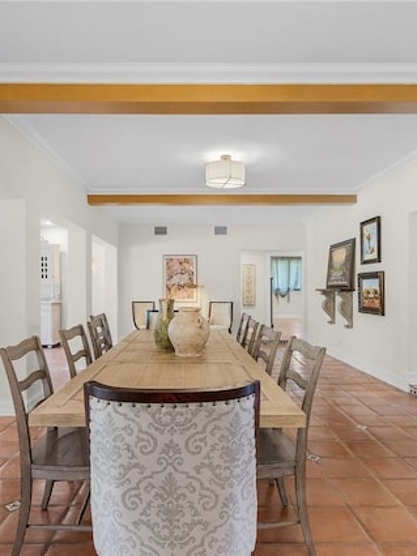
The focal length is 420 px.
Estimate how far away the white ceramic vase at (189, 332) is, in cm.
252.7
